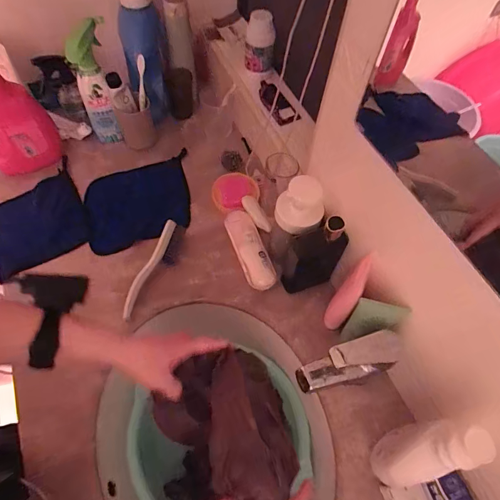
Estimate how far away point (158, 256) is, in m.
0.633
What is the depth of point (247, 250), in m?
0.673
